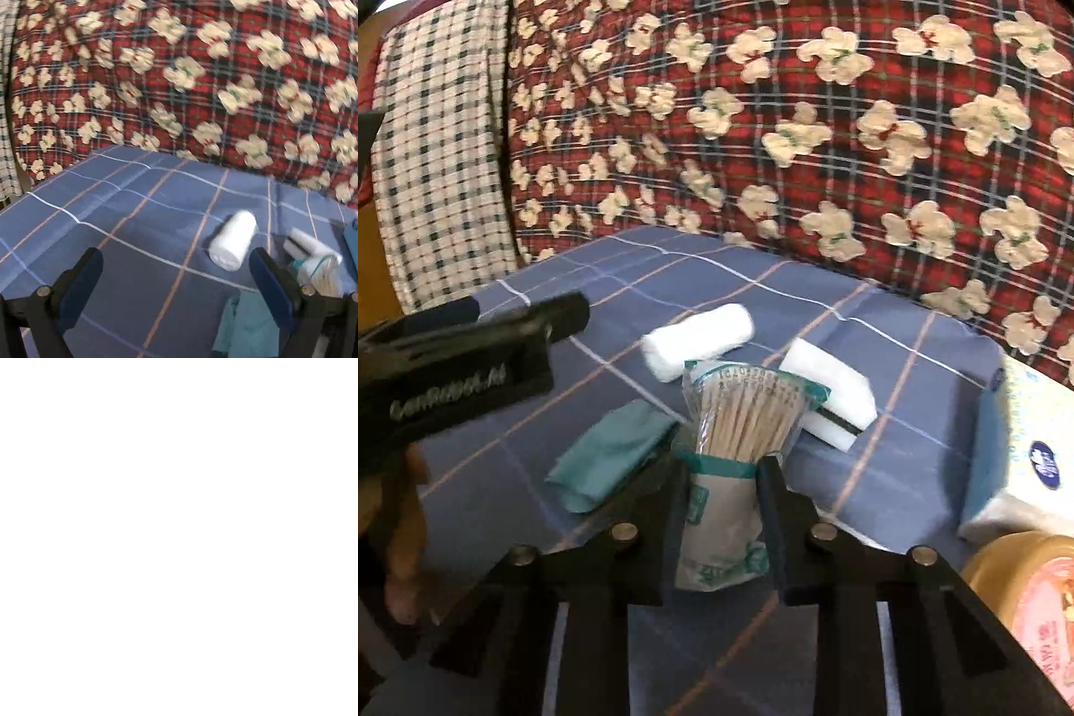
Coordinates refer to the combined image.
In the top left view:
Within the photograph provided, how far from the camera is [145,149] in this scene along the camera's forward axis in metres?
0.468

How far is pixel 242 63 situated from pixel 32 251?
40.8 cm

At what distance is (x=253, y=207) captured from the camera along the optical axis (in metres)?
0.286

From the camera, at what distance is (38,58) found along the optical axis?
41.7 centimetres

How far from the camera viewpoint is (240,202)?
0.973ft

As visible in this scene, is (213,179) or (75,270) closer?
(75,270)

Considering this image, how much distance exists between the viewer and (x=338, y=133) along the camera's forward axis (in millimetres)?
279

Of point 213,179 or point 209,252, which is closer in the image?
point 209,252

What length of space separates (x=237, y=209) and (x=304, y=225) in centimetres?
11.7

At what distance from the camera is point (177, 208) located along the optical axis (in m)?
0.265

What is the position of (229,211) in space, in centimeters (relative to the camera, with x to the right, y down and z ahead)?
(7.1, 4.6, 27.0)

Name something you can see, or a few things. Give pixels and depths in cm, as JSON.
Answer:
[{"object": "blue checked bedsheet", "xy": [117, 233], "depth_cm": 21.0}]

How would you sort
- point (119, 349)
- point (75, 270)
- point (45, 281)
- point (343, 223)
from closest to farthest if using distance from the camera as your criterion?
1. point (75, 270)
2. point (119, 349)
3. point (45, 281)
4. point (343, 223)

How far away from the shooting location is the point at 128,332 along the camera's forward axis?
0.115 m

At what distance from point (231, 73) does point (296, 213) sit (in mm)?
264

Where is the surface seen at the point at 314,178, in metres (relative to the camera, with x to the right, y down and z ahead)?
(0.283, -0.008, 0.341)

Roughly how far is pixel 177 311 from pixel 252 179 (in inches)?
11.48

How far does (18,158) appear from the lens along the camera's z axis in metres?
0.550
